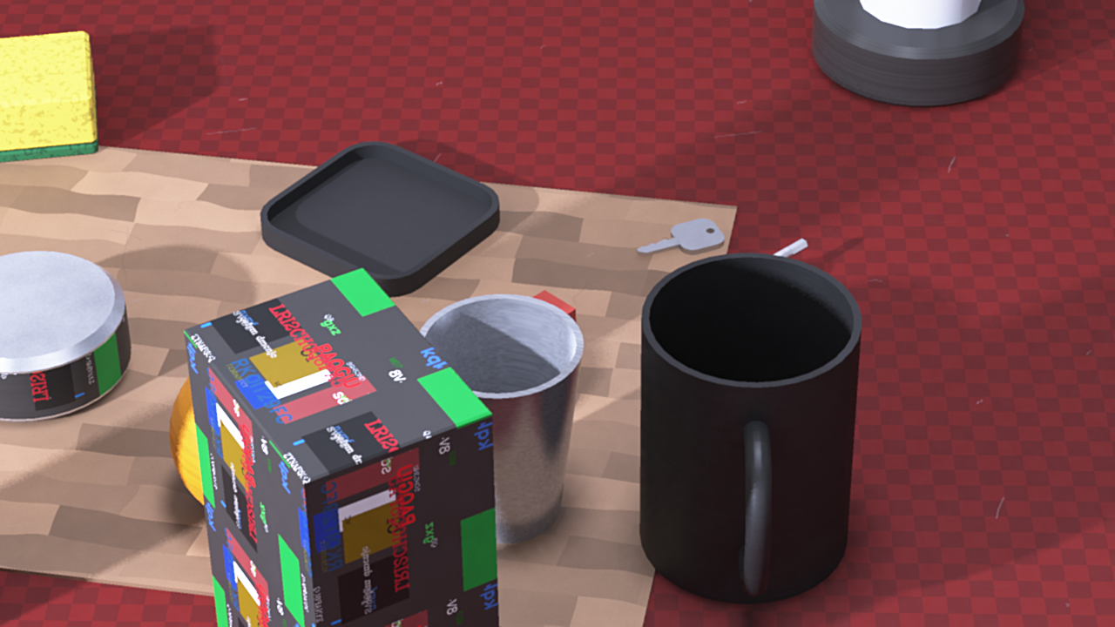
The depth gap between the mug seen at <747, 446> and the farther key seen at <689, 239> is 26.0 cm.
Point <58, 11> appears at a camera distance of 150.9 cm.
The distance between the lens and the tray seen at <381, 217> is 135.0 cm.
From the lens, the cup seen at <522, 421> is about 112.4 cm away.
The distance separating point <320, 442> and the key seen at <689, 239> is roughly 40.6 cm.
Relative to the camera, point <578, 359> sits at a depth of 113.2 cm.
